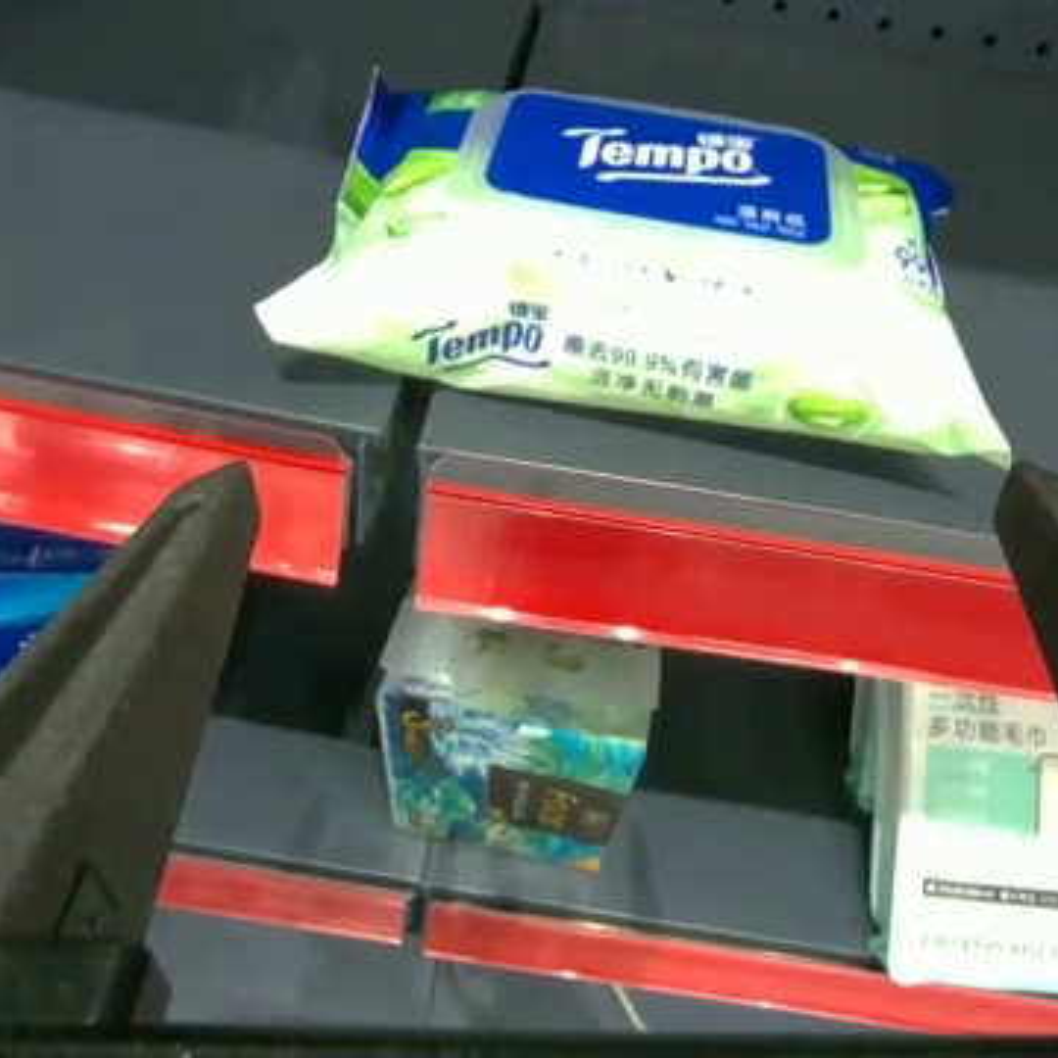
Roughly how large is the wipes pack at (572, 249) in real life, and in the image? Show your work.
Physical span ~ 18.0 cm
Edges: (332, 216), (946, 302)
Apparent span = sqrt((946 - 332)**2 + (302 - 216)**2) = 620 px
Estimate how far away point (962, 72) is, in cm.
43.6
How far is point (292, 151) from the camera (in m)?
0.351
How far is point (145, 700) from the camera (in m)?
0.089
